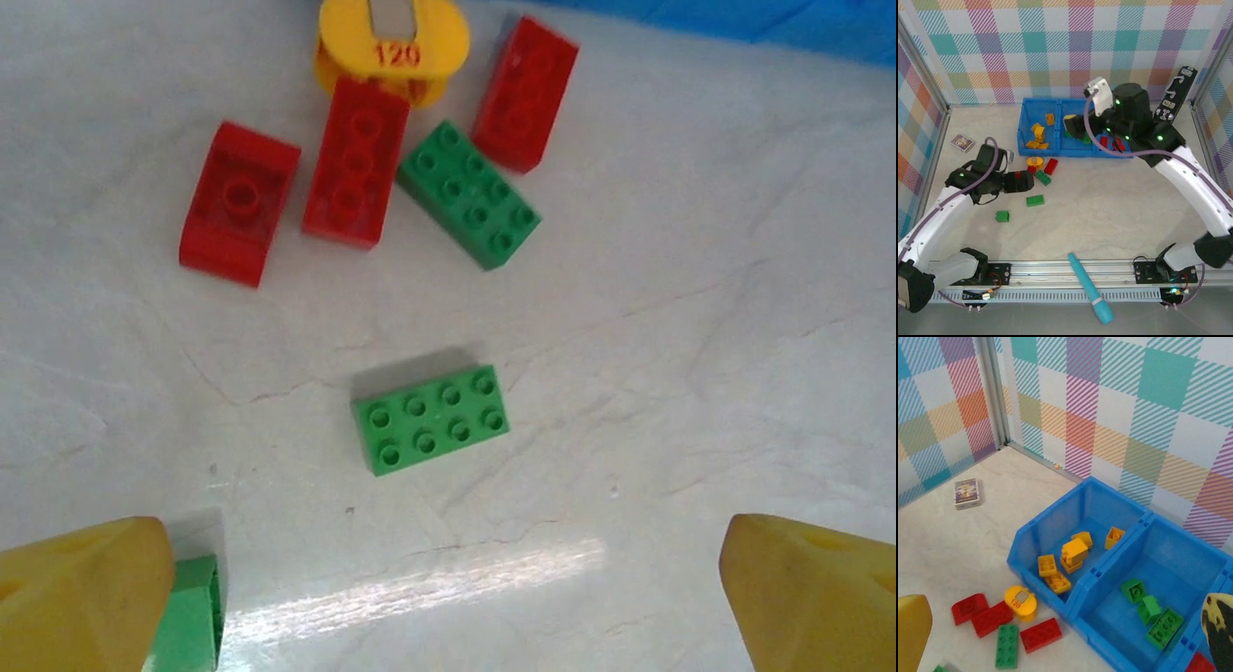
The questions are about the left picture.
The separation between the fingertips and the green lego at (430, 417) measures 15 cm.
